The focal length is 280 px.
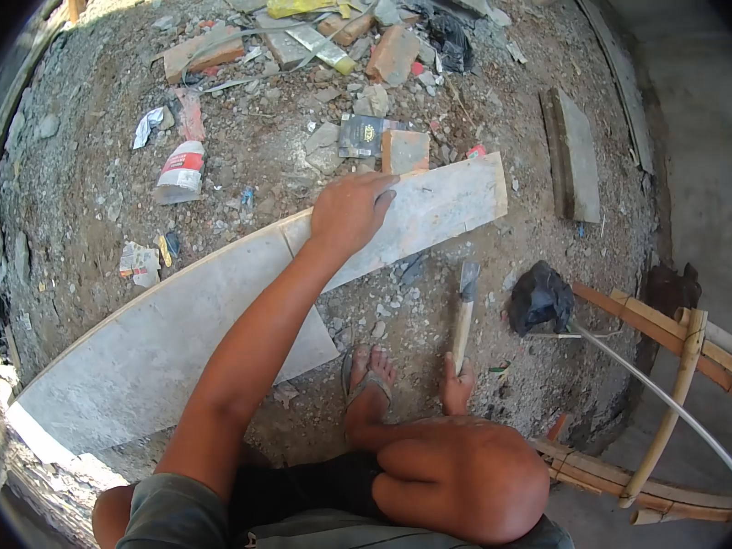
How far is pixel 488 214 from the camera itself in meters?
0.48

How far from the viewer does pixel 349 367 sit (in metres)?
0.54

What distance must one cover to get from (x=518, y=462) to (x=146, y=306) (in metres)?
0.51

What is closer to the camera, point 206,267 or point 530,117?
point 206,267

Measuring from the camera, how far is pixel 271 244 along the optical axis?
38.0 centimetres

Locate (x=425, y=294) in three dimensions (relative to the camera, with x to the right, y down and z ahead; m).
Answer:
(0.122, 0.041, 0.570)

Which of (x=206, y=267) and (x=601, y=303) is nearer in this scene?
(x=206, y=267)

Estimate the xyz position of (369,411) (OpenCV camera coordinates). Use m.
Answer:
(0.004, 0.263, 0.495)

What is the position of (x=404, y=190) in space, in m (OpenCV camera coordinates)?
(0.059, -0.130, 0.423)

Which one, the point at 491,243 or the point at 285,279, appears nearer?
the point at 285,279

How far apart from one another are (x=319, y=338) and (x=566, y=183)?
75.9cm

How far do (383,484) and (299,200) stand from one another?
17.83 inches

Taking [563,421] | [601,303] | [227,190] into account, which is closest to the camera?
[227,190]

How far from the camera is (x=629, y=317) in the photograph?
0.54 m

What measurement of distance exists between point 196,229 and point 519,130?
78.9 centimetres

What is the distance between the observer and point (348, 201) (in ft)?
1.15

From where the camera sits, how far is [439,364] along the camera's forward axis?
23.59 inches

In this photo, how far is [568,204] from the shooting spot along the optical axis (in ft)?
2.08

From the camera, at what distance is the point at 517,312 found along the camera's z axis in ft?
1.86

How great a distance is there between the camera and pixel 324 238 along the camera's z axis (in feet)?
1.17

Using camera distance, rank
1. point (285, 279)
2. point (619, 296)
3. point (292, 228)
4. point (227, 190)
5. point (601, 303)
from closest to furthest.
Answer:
point (285, 279) < point (292, 228) < point (227, 190) < point (619, 296) < point (601, 303)

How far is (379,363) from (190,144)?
541mm

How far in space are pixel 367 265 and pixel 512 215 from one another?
410 millimetres
